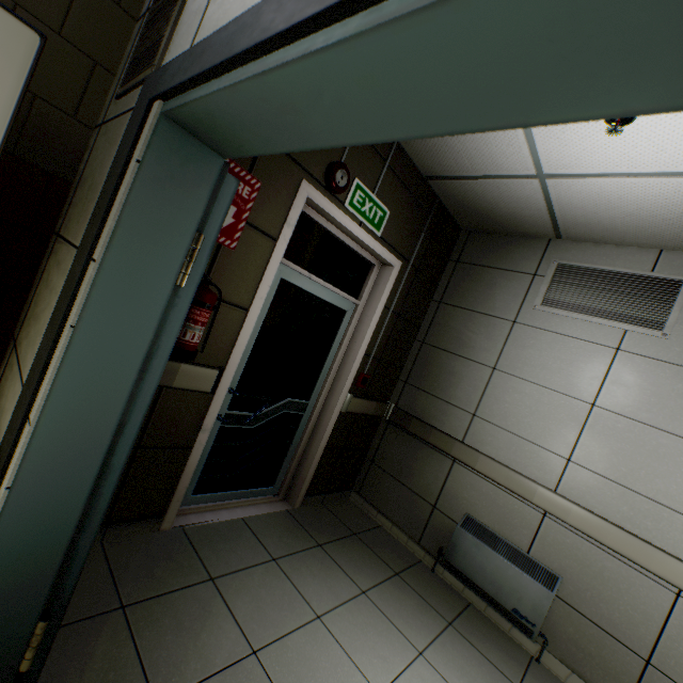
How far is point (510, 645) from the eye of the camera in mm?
2611

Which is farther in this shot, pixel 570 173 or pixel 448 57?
pixel 570 173

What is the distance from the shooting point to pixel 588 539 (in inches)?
101

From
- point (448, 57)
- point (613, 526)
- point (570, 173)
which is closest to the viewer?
point (448, 57)

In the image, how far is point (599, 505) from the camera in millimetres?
2586

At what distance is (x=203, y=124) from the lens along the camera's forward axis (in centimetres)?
89

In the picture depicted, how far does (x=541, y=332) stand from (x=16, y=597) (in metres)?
3.60

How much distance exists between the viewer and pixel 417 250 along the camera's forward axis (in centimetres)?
340

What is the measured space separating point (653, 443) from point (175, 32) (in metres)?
3.54

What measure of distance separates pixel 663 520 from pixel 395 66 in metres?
3.29

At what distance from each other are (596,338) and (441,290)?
4.96 feet

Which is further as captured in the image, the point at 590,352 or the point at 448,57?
the point at 590,352

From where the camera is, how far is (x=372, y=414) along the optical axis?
3660mm

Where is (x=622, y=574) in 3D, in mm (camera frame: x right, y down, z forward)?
(1993, 1652, 2420)

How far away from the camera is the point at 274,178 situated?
213 cm

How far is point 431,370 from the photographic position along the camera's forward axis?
3680mm

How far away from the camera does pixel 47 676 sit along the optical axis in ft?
4.43

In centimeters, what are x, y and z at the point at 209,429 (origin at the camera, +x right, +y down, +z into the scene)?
(-90, 60, 233)

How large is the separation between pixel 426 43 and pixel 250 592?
2650 millimetres

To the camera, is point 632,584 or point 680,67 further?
point 632,584

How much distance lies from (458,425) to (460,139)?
2.47m

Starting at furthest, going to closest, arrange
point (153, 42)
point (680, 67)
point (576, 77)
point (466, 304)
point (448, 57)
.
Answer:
point (466, 304), point (153, 42), point (448, 57), point (576, 77), point (680, 67)

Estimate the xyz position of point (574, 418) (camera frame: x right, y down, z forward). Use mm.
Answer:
(1916, 636, 2807)
